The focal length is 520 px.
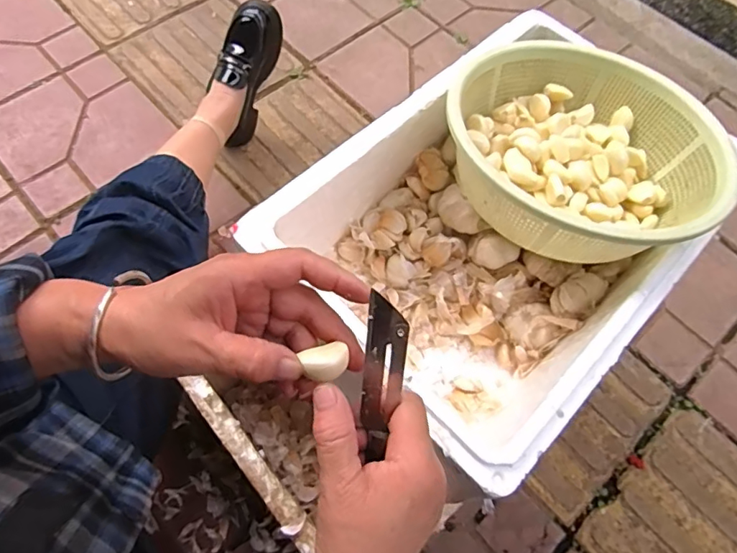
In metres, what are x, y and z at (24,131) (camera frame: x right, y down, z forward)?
(-0.668, -0.283, 0.958)

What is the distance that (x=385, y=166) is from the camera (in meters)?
0.53

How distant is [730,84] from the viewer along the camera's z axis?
1.18 metres

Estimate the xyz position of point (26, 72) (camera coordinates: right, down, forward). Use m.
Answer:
(-0.712, -0.426, 1.028)

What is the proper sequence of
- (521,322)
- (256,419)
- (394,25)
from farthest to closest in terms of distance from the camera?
(394,25), (256,419), (521,322)

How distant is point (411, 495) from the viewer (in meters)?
0.26

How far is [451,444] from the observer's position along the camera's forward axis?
372 millimetres

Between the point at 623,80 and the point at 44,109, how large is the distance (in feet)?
3.31

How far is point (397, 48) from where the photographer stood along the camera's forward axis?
3.683ft

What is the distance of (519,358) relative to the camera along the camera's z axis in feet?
1.80

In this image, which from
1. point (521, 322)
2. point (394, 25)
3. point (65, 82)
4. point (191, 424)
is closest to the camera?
point (521, 322)

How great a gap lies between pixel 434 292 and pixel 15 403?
39.7 centimetres

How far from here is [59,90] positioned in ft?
3.32

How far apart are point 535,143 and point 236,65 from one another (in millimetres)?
548

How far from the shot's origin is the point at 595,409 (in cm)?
83.4

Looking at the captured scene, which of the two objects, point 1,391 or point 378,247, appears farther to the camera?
point 378,247

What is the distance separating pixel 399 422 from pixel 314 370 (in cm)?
5.6

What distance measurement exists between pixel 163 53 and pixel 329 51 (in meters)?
0.35

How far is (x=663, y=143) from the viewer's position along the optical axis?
0.55 meters

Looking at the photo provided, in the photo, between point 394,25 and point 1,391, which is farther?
point 394,25

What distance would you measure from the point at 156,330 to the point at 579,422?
0.74 meters

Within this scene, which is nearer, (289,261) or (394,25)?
(289,261)

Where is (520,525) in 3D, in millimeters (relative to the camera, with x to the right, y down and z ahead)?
(214, 353, 746)
